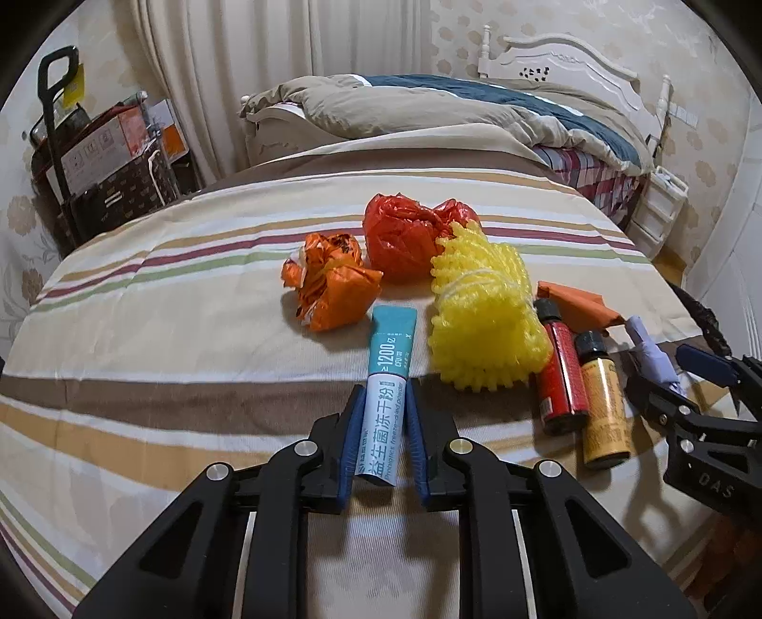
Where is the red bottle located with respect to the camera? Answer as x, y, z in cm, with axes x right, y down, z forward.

(7.7, 2.8, 10.9)

